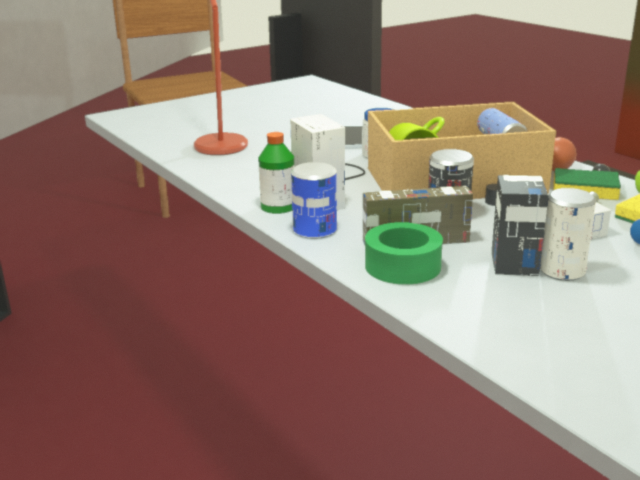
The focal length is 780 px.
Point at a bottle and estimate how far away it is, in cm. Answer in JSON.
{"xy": [275, 175], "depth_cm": 134.9}
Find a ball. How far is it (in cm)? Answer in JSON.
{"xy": [563, 154], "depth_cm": 150.6}
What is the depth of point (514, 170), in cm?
141.4
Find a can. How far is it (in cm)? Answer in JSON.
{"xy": [314, 200], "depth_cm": 124.9}
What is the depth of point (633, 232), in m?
1.23
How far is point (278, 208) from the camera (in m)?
1.38
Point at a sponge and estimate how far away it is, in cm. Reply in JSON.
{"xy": [589, 182], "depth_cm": 141.2}
